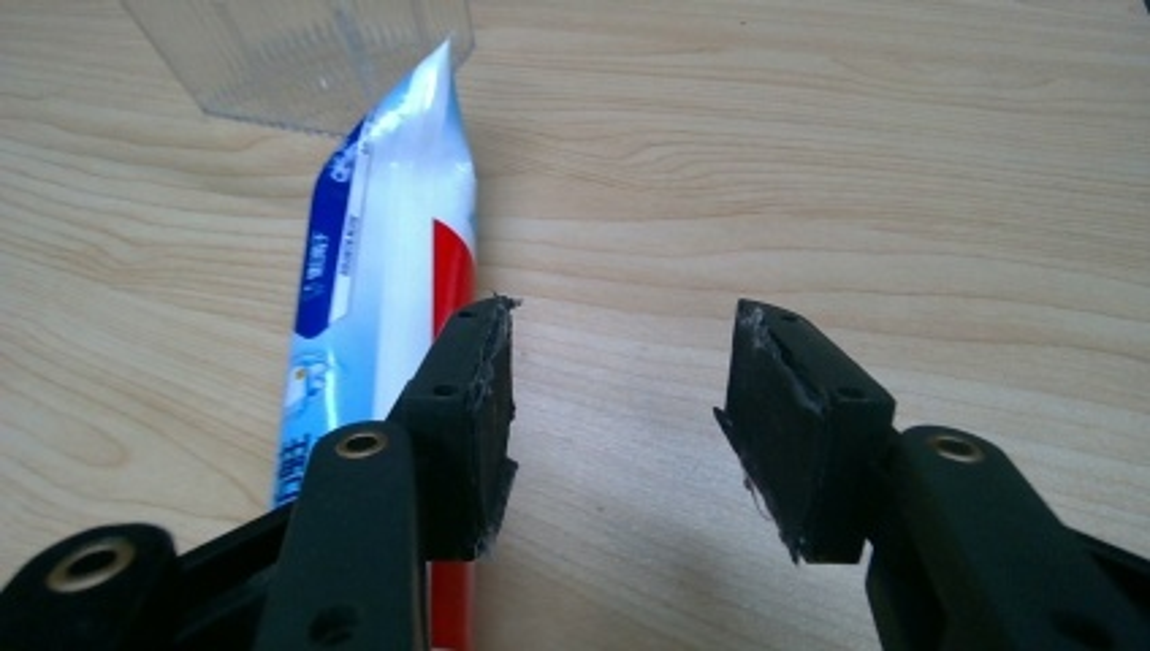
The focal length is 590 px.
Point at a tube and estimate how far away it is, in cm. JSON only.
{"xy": [378, 272], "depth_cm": 14.2}
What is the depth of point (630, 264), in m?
0.182
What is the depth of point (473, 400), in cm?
7.6
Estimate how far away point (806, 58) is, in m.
0.240
